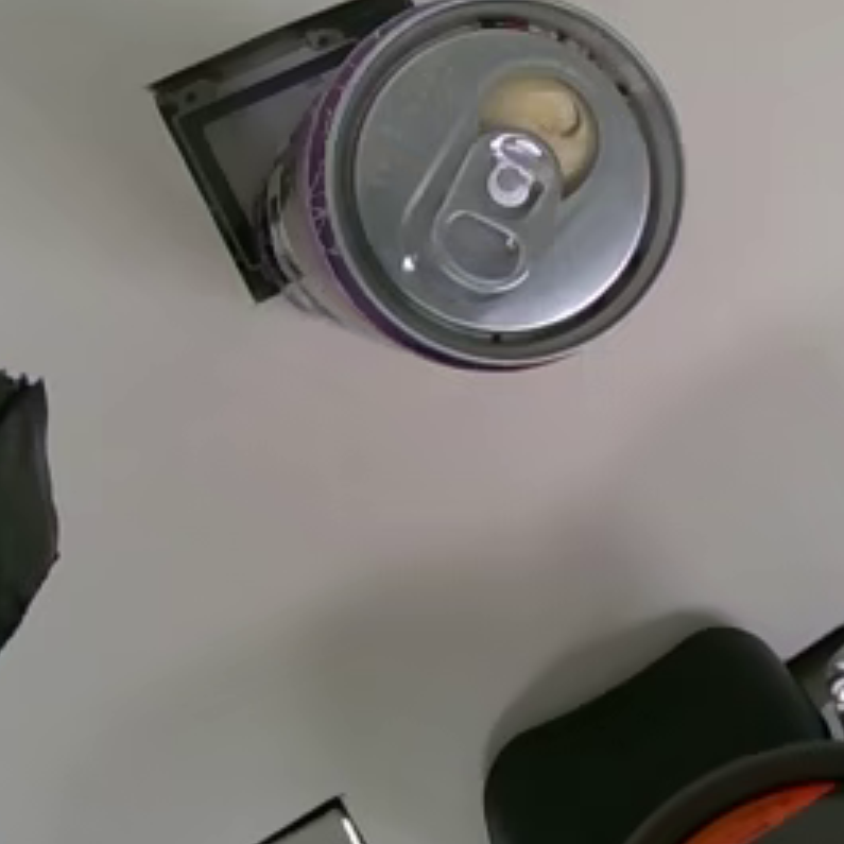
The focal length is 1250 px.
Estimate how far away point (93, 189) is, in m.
0.30
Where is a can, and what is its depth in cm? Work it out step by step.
Position in the image: (476, 199)
Edges: (414, 352), (555, 0)
Span in pixels = √((555 - 414)² + (352 - 0)²) = 379 px
Physical span ≈ 5.5 cm
Distance = focal length · physical span / span in pixels = 1250 · 5.5 / 379 = 18.1 cm
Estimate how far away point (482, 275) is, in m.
0.18
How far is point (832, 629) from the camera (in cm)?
36.9
